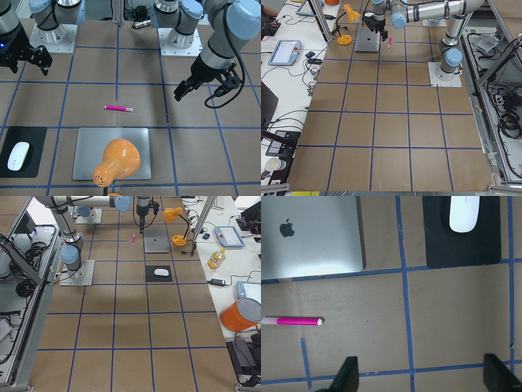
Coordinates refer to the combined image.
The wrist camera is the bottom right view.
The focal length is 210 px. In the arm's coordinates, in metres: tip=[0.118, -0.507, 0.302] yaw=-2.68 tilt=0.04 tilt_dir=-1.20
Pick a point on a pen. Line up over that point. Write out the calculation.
Pen: pixel (291, 321)
Where the gripper would land: (409, 301)
Gap right in the picture ≈ -0.264 m
Gap up in the picture ≈ -0.037 m
Picture right, in the arm's axes = (cos(yaw), sin(yaw)) = (cos(-2.68), sin(-2.68)) = (-0.895, -0.445)
Picture up, in the arm's axes = (-sin(yaw), cos(yaw)) = (0.445, -0.895)
Move = gap right × picture right + gap up × picture up = -0.264 × (-0.895, -0.445) + (-0.037) × (0.445, -0.895) = (0.220, 0.151) m
Target = tip + move = (0.118, -0.507) + (0.220, 0.151) = (0.338, -0.356) m
Distance to move = √(0.220² + 0.151²) = 0.267 m
Lined up already (within 0.02 m)? 0.267 ≥ 0.02, so no
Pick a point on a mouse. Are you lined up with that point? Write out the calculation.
Mouse: pixel (465, 204)
Where the gripper would land: (409, 301)
Gap right in the picture ≈ 0.118 m
Gap up in the picture ≈ 0.201 m
Picture right, in the arm's axes = (cos(yaw), sin(yaw)) = (cos(-2.68), sin(-2.68)) = (-0.895, -0.445)
Picture up, in the arm's axes = (-sin(yaw), cos(yaw)) = (0.445, -0.895)
Move = gap right × picture right + gap up × picture up = 0.118 × (-0.895, -0.445) + 0.201 × (0.445, -0.895) = (-0.016, -0.232) m
Target = tip + move = (0.118, -0.507) + (-0.016, -0.232) = (0.102, -0.739) m
Distance to move = √((-0.016)² + (-0.232)²) = 0.233 m
Lined up (within 0.02 m)? 0.233 ≥ 0.02, so no
